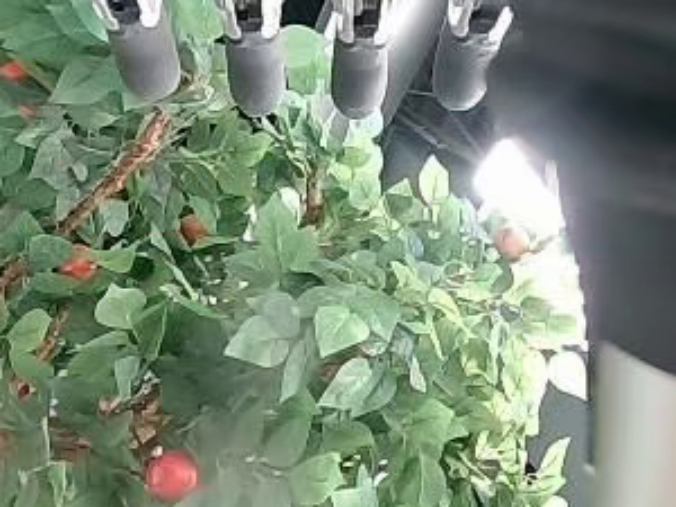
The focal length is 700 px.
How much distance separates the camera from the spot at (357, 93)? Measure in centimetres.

It's about 19.0cm away.

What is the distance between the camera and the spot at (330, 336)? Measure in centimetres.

I'd say 38.3cm.

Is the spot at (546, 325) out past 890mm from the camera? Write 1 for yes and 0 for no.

0

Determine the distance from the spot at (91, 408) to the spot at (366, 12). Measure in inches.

roughly 14.3in

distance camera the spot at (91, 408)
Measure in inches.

Close to 17.6in.

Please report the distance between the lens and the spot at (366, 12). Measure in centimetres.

Approximately 16.3cm.

